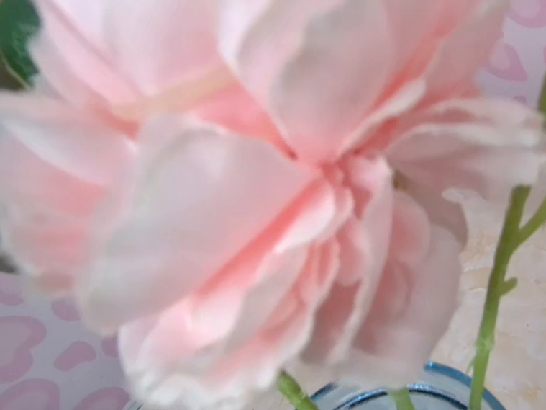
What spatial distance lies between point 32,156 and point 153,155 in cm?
1.8

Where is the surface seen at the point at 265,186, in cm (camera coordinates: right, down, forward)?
(0.0, -0.2, 6.0)

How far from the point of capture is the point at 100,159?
64 millimetres

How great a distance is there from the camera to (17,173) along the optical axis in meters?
0.070

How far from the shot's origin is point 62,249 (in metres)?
0.071

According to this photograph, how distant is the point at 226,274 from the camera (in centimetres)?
6.3

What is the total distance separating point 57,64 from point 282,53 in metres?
0.025

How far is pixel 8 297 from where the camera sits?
599 millimetres

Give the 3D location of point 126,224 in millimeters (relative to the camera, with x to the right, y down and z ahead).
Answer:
(-15, 2, 61)

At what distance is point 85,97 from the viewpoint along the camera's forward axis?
6.5 centimetres

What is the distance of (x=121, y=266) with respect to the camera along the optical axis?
0.208 ft

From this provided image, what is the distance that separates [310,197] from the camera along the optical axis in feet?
0.202

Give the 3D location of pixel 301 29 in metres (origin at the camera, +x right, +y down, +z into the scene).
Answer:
(0.004, -0.017, 0.055)

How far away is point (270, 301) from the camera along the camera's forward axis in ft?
0.197
